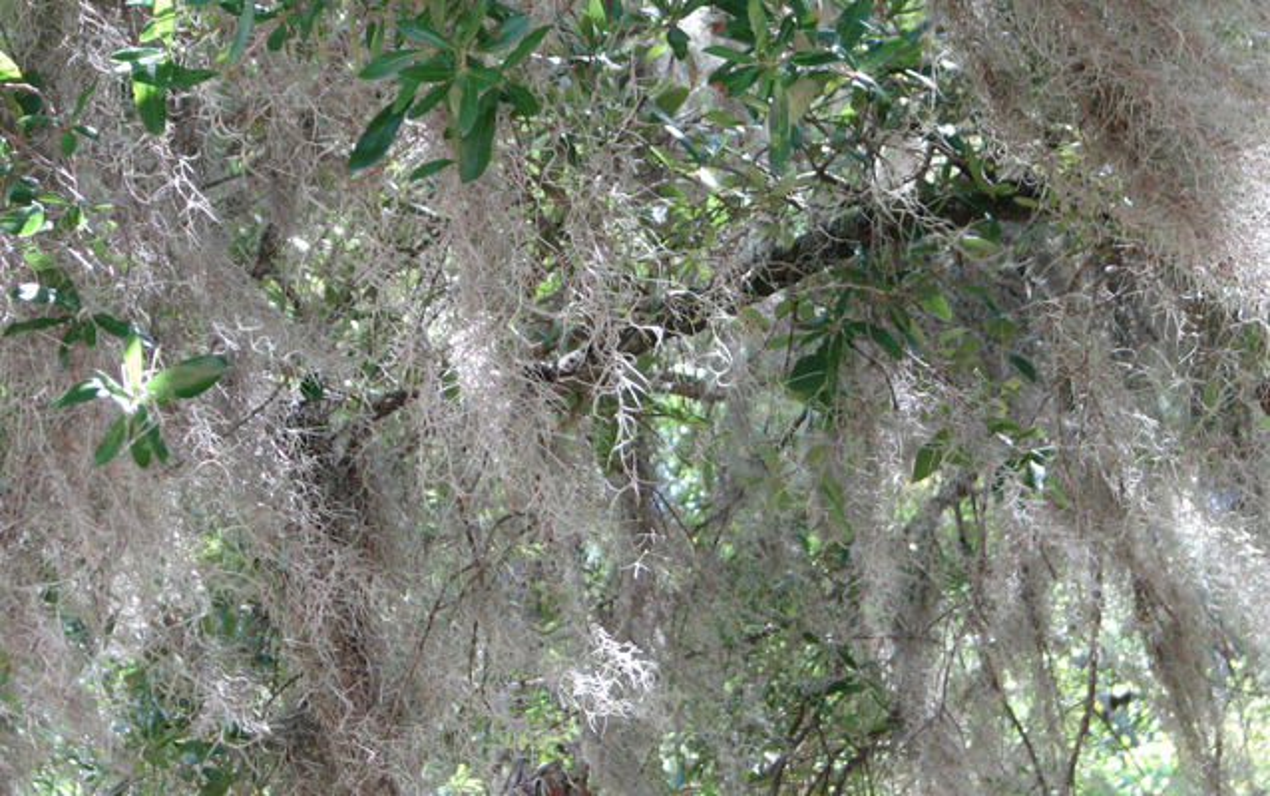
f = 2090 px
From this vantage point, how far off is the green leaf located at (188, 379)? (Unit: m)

I'd estimate 1.52 meters.

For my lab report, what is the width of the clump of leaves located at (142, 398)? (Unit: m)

Roughly 0.11 meters.

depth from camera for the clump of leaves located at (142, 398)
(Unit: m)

About 1.50 meters.

